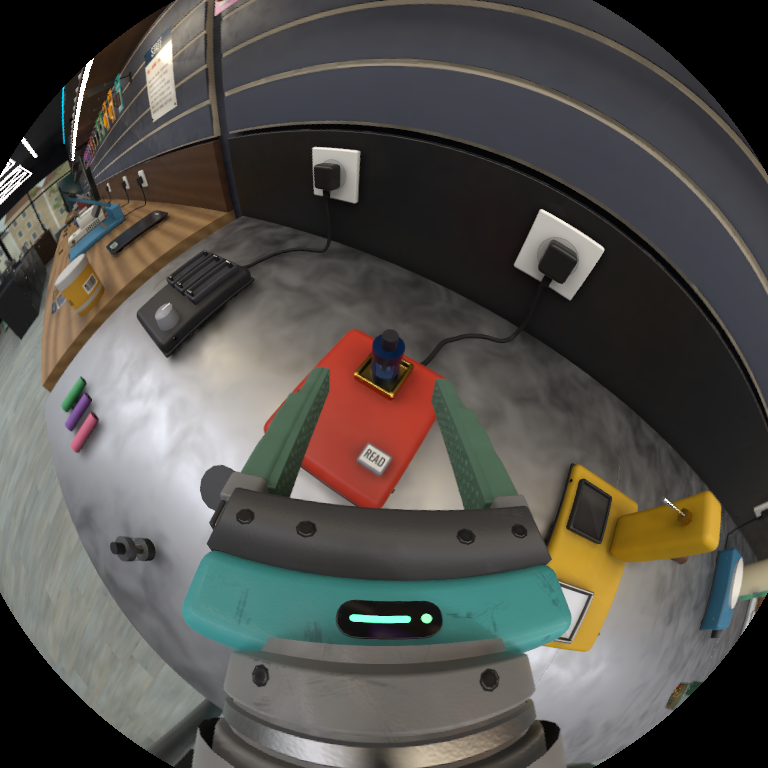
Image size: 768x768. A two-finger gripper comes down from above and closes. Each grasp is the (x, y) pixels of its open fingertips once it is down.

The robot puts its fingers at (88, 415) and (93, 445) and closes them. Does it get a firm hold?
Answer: Yes

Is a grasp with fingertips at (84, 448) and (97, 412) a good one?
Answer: No

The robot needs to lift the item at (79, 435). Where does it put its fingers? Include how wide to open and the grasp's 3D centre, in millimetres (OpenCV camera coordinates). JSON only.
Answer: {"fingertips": [[74, 455], [101, 410]], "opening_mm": 87, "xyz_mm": [-411, 69, 190]}

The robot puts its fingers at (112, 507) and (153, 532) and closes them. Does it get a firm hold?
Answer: No

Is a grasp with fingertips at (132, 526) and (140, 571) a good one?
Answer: Yes

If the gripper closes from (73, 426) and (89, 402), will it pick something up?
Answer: No

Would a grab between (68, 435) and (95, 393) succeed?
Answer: Yes

